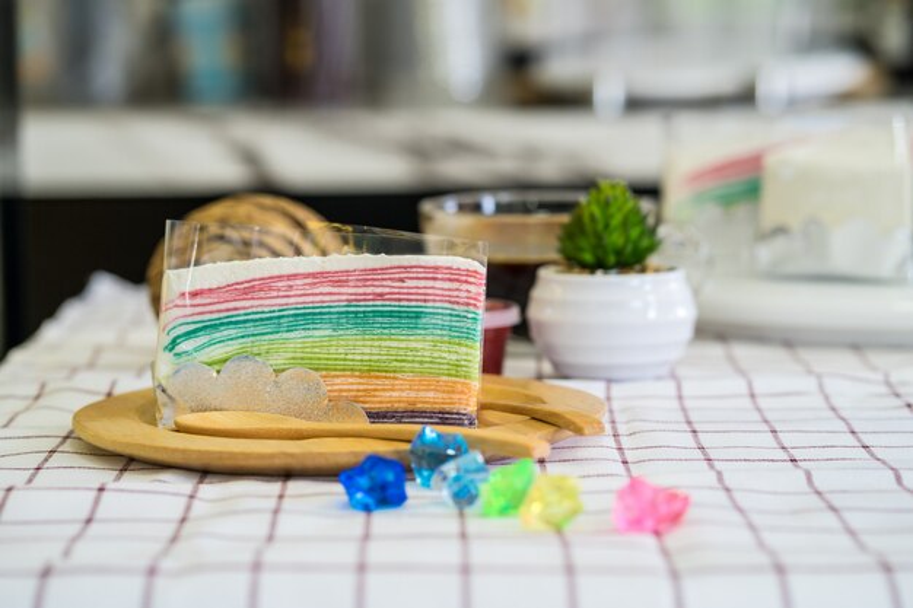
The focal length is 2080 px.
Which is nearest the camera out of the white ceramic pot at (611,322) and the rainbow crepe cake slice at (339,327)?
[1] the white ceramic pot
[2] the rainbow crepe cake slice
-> 2
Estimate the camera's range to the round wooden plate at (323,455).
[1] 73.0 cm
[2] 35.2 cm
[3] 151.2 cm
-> 1
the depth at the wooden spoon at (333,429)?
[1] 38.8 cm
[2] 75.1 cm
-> 2
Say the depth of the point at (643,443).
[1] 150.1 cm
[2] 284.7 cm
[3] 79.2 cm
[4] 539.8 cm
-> 3
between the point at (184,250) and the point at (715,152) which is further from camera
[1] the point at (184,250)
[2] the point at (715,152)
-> 2
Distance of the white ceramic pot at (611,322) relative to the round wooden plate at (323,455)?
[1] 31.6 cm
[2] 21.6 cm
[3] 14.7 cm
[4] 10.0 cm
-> 2
